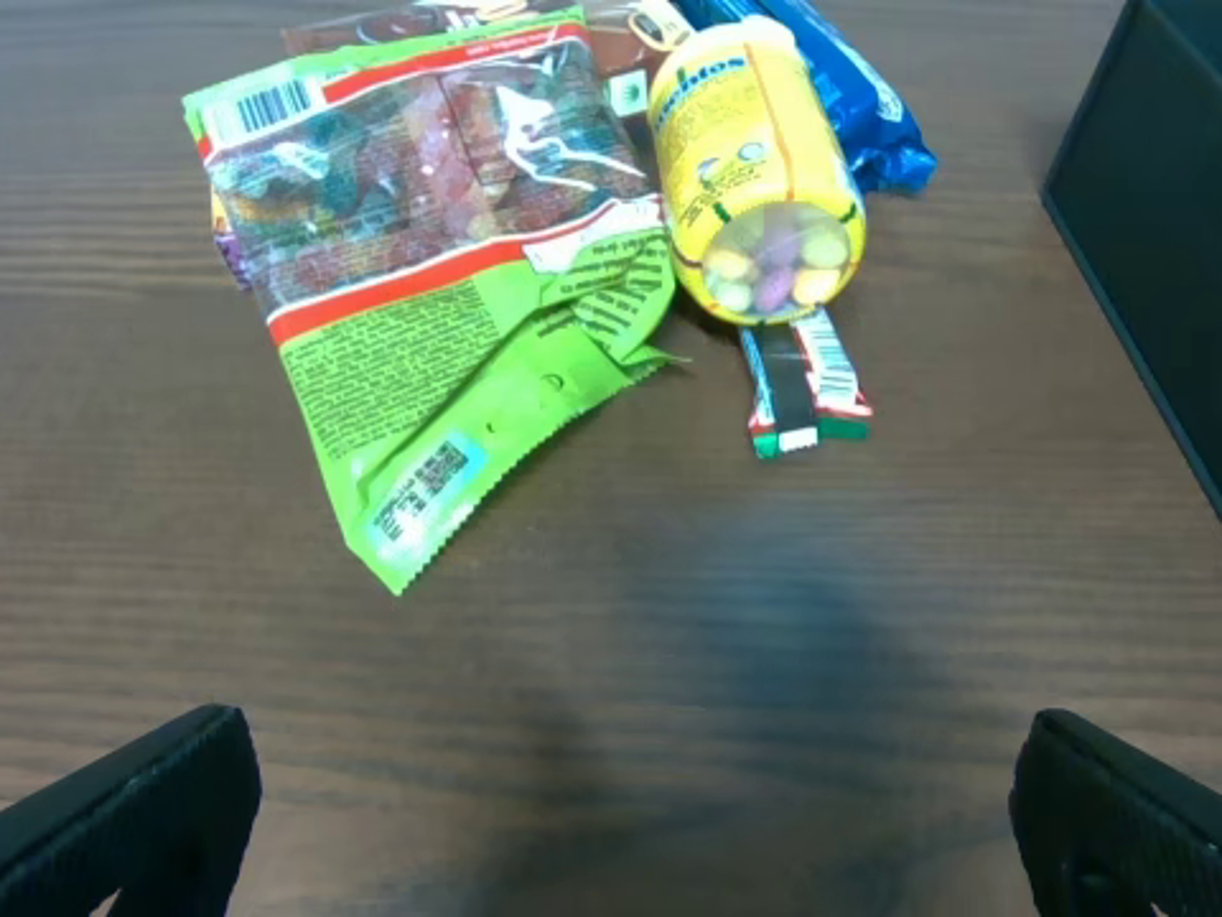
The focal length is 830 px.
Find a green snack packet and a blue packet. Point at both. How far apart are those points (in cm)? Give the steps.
Green snack packet: at (444, 202), depth ≈ 25.7 cm
Blue packet: at (871, 118), depth ≈ 30.6 cm
Difference in the image plane ≈ 15.5 cm
Depth difference = 30.6 − 25.7 = 4.9 cm
Total distance = √(difference in the image plane² + depth difference²) = √(15.5² + 4.9²) = 16.3 cm
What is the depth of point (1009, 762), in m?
0.201
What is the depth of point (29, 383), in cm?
27.8
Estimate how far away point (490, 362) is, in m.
0.245
